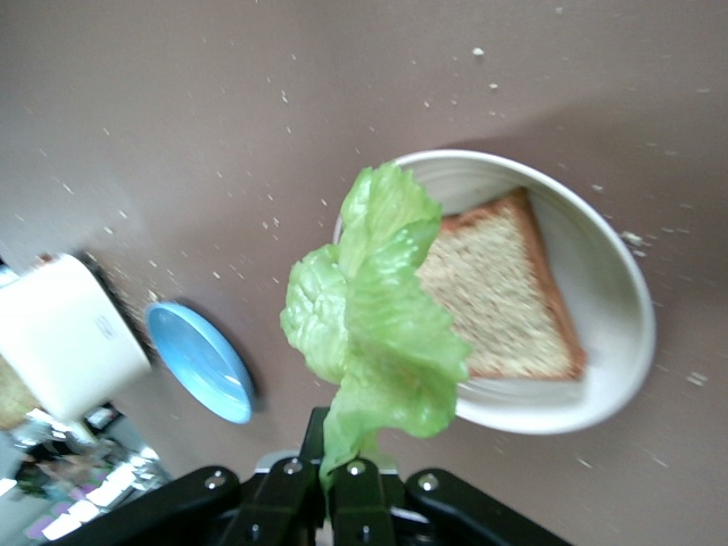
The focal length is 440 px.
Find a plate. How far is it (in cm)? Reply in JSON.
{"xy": [193, 349], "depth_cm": 61.8}
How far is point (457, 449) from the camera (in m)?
0.39
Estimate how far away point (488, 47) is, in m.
0.21
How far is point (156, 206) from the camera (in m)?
0.48
